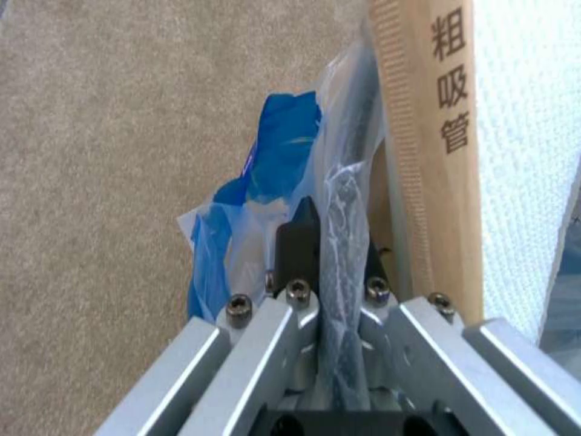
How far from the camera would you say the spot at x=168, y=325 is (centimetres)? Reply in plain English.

The distance from the camera to the spot at x=168, y=325 is 34.7 cm.

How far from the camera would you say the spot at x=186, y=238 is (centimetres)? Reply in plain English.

The distance from the camera to the spot at x=186, y=238 is 38.4 cm.

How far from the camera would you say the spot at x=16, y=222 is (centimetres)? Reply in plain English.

The distance from the camera to the spot at x=16, y=222 is 34.5 cm.

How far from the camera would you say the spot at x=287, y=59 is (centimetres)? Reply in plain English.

The distance from the camera to the spot at x=287, y=59 is 54.9 cm.

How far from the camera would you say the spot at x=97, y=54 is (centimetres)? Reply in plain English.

The distance from the camera to the spot at x=97, y=54 is 44.9 cm.

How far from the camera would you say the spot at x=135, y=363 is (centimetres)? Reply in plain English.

The distance from the camera to the spot at x=135, y=363 is 32.6 cm.

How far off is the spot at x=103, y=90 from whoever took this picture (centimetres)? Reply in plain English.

The estimated depth of the spot at x=103, y=90 from the camera is 43.0 cm.

